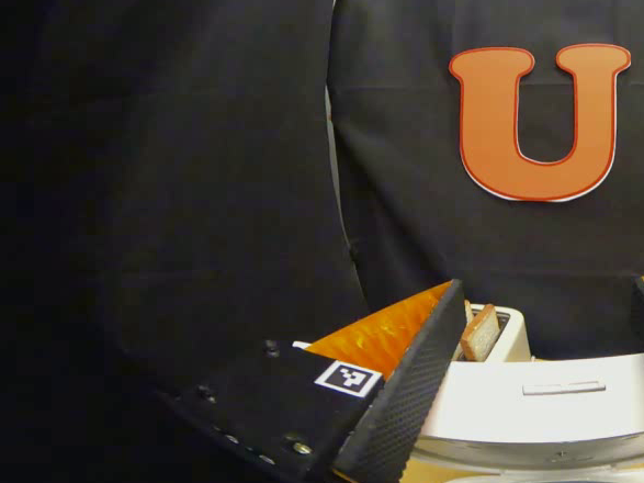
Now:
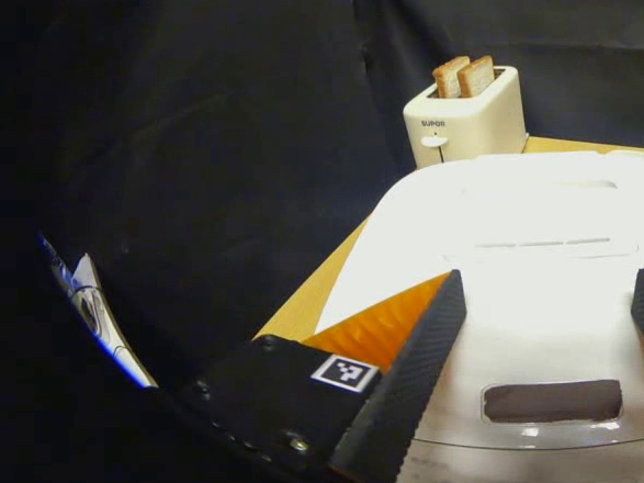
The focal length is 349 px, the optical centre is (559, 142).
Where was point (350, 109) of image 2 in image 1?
[340, 310]
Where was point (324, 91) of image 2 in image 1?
[311, 291]
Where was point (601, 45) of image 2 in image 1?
[614, 273]
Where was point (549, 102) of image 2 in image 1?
[556, 330]
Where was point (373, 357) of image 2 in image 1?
on the gripper
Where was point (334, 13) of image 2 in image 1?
[317, 209]
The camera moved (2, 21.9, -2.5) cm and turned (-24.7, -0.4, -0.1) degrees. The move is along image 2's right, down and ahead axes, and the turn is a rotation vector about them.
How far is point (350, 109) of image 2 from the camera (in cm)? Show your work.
Match in image 1: (340, 310)
Lens distortion: too large to triangulate
Depth ≈ 69.5 cm
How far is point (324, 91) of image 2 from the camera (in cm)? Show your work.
Match in image 1: (311, 291)
Lens distortion: too large to triangulate
Depth ≈ 62.8 cm
